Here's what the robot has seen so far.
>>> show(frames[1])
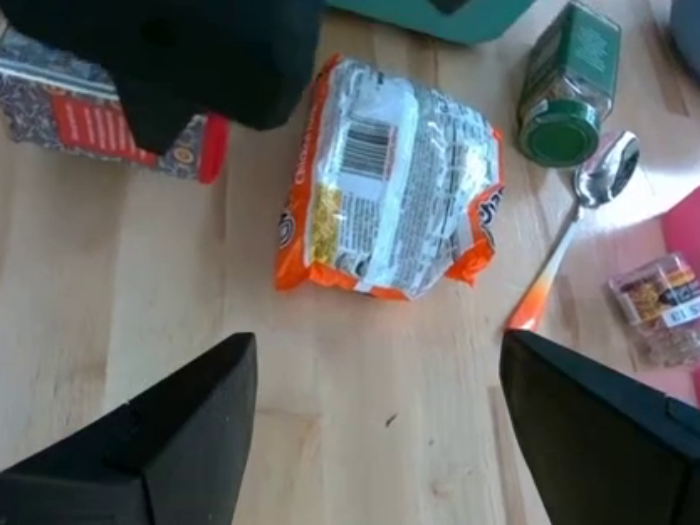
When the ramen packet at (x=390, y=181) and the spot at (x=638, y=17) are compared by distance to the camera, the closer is the ramen packet at (x=390, y=181).
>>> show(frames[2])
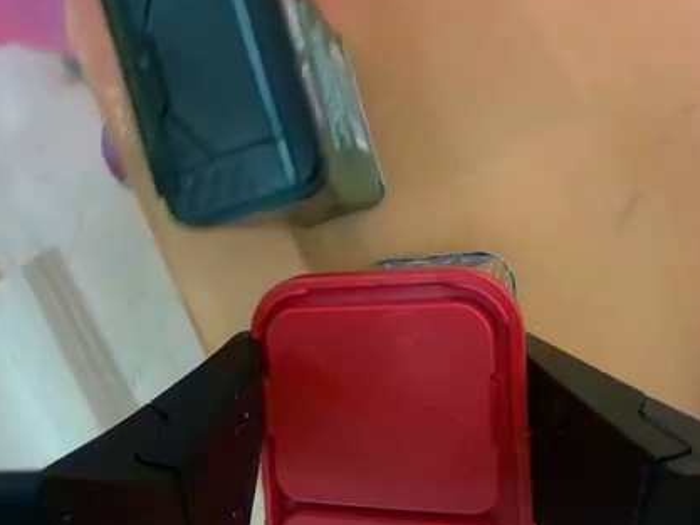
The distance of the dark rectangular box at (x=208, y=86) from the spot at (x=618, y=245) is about 12.8 centimetres.
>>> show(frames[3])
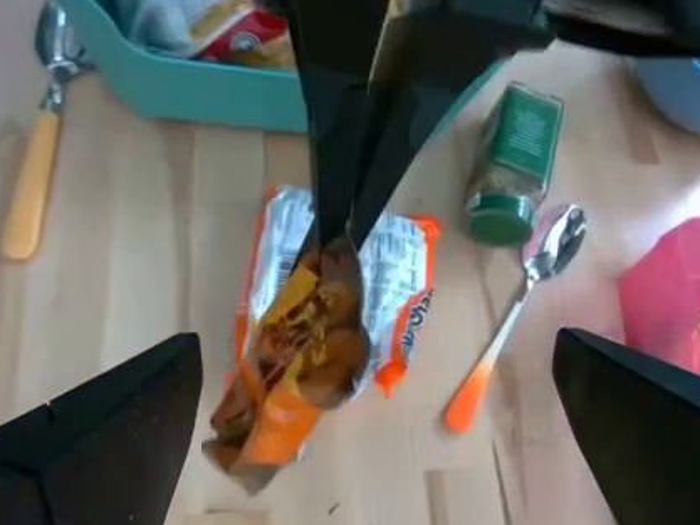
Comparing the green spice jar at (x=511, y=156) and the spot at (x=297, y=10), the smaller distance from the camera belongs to the spot at (x=297, y=10).
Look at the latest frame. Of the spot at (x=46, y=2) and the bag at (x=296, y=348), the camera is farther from the spot at (x=46, y=2).
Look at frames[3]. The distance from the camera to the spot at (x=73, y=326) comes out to 30.2 centimetres.
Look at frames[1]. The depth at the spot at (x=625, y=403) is 7.7 centimetres.
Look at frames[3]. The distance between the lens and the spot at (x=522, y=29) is 12.2 centimetres.
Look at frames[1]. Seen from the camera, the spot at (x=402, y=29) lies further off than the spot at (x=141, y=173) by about 9.8 centimetres.
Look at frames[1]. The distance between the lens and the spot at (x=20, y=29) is 10.2 centimetres.
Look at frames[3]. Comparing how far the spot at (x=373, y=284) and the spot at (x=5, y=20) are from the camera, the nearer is the spot at (x=373, y=284).
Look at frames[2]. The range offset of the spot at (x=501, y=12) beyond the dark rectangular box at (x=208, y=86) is 7.2 centimetres.
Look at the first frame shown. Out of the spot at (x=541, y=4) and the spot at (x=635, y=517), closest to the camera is the spot at (x=635, y=517).
